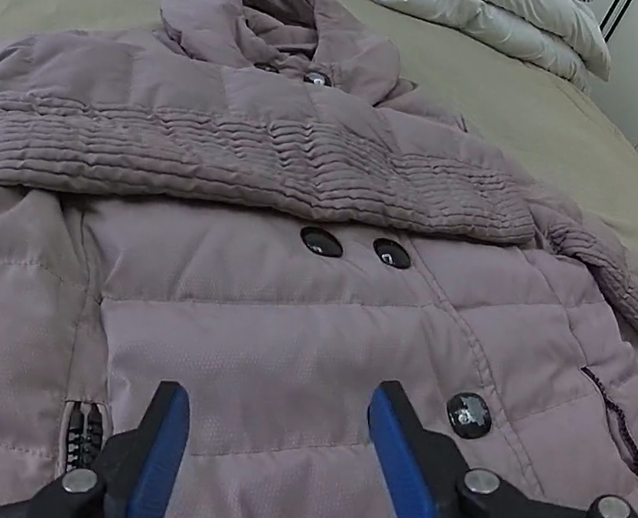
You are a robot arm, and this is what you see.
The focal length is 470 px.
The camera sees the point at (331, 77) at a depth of 0.410 m.
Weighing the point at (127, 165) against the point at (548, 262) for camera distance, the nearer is the point at (127, 165).
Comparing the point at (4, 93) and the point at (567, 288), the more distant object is the point at (567, 288).
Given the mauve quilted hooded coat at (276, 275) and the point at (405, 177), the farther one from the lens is the point at (405, 177).
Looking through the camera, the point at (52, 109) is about 0.228 m away.
